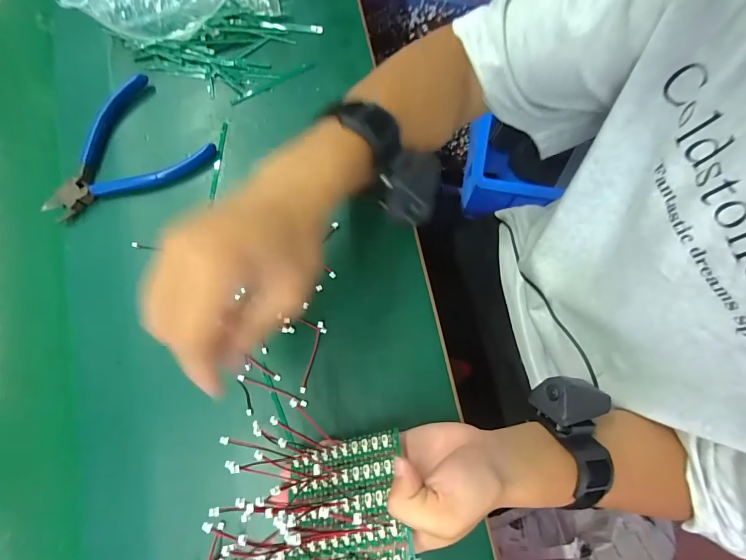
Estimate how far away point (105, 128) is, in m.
0.314
